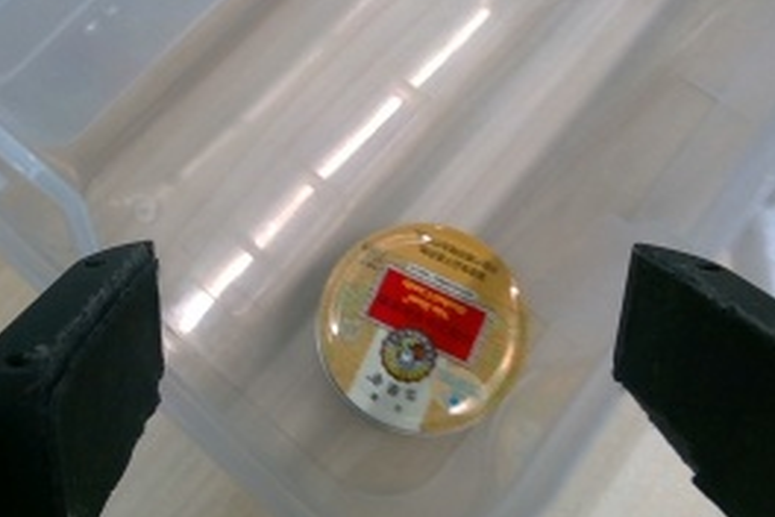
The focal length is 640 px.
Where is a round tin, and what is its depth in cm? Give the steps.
Position in the image: (424, 318)
Edges: (422, 224), (422, 433)
Apparent size = 433 - 224 = 209 px
Actual size: about 6.9 cm
Distance = focal length * actual size / apparent size = 640 * 6.9 / 209 = 21.1 cm
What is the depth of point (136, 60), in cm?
27.4
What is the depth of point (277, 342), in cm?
23.5
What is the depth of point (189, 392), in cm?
23.0
